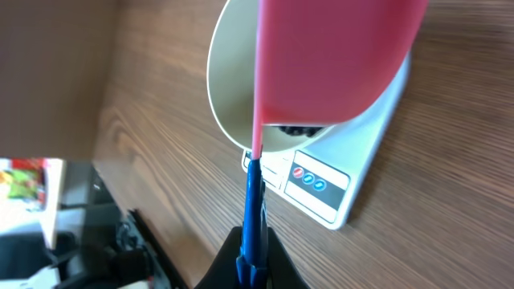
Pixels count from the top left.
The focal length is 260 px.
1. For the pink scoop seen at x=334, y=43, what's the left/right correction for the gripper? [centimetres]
Right by 2.4 cm
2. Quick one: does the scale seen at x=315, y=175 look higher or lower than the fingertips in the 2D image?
Higher
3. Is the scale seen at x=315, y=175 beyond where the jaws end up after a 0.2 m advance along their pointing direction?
No
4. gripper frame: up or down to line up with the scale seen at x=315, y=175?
Down
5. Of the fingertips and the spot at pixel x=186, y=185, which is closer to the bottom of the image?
The fingertips
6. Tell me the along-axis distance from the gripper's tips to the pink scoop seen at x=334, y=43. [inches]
Roughly 0.5 in
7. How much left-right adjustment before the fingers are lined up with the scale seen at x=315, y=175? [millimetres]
Right by 61 mm
